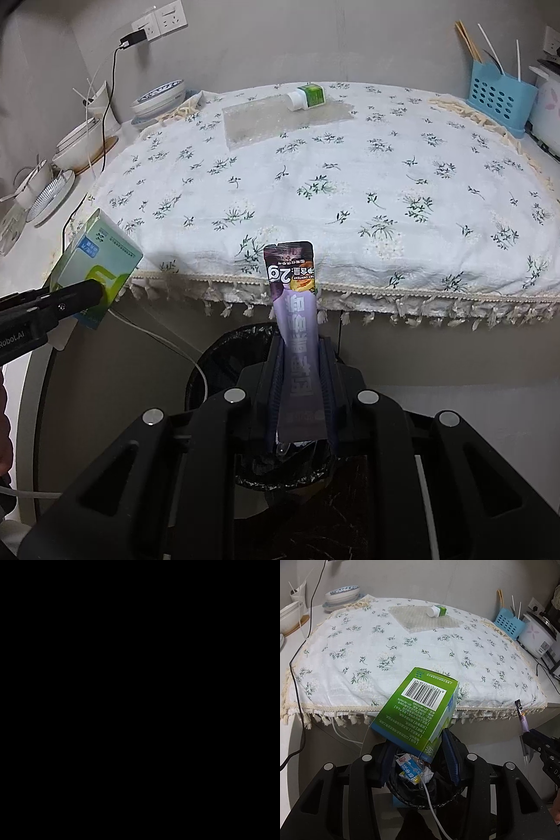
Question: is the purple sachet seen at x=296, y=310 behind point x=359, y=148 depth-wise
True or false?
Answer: false

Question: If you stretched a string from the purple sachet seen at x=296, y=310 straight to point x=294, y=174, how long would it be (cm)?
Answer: Straight line: 23.0 cm.

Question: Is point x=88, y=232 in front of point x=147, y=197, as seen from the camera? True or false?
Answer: true

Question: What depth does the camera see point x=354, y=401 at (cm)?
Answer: About 7.2 cm.

